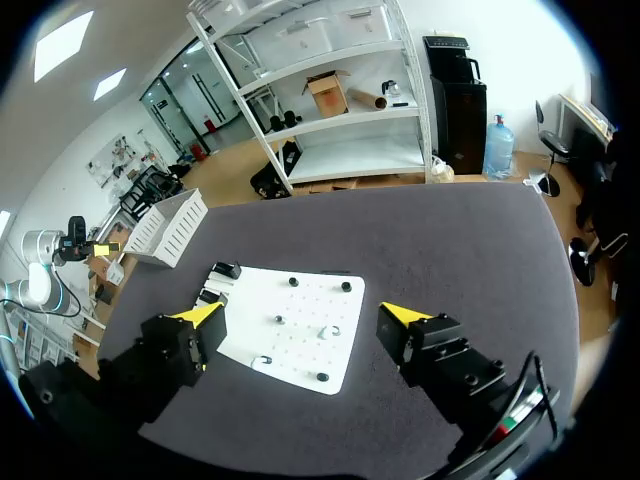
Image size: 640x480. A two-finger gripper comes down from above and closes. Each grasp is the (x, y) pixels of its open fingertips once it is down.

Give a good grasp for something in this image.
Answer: [[230, 257], [234, 289]]

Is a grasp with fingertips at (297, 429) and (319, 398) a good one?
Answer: No

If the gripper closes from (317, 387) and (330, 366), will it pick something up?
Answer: Yes

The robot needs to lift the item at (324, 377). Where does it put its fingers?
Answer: [[318, 388], [329, 365]]

